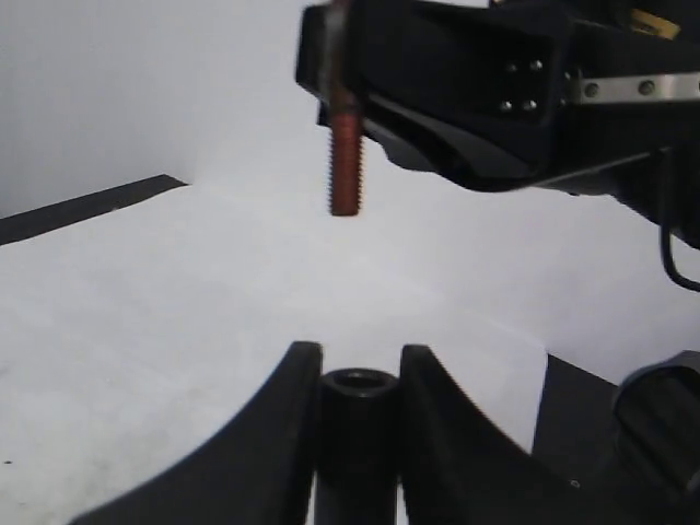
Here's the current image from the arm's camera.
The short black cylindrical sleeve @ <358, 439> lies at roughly 10.2 centimeters from the camera.
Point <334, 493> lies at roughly 10.4 centimeters from the camera.
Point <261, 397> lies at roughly 9.0 centimeters from the camera.
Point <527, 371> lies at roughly 65.6 centimeters from the camera.
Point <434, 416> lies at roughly 8.6 centimeters from the camera.
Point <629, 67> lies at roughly 15.4 centimeters from the camera.
